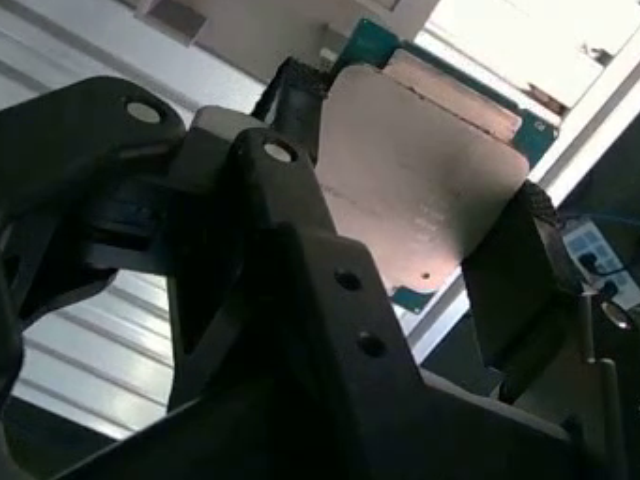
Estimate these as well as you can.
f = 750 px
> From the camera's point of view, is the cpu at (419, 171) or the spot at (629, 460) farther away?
cpu at (419, 171)
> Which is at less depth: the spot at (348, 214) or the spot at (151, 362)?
spot at (348, 214)
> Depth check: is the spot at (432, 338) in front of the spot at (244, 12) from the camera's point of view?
Nope.
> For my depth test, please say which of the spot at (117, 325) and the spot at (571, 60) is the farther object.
spot at (117, 325)
